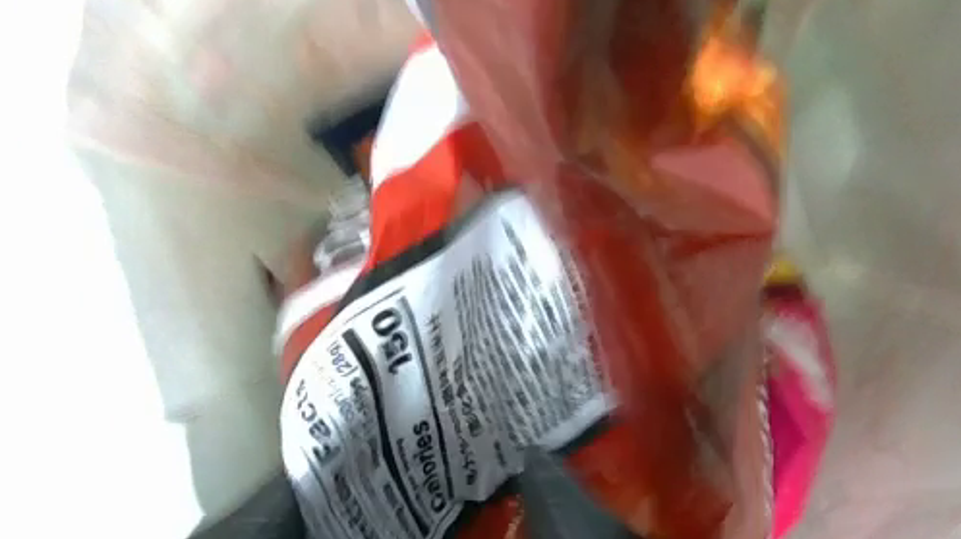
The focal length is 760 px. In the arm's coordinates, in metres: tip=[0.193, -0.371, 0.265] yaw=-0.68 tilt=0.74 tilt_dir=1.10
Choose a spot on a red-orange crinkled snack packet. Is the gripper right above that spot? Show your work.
Red-orange crinkled snack packet: pixel (474, 344)
Spot straight below the gripper: (425, 453)
Gap right in the image ≈ 0.013 m
Gap up in the image ≈ 0.024 m
Image right, in the arm's axes = (cos(yaw), sin(yaw)) = (cos(-0.68), sin(-0.68)) = (0.778, -0.629)
Image up, in the arm's axes = (-sin(yaw), cos(yaw)) = (0.629, 0.778)
Move = gap right × image right + gap up × image up = 0.013 × (0.778, -0.629) + 0.024 × (0.629, 0.778) = (0.025, 0.010) m
Target = tip + move = (0.193, -0.371) + (0.025, 0.010) = (0.218, -0.361) m
Length of the move = √(0.025² + 0.010²) = 0.027 m
Lined up (within 0.02 m)? 0.027 ≥ 0.02, so no
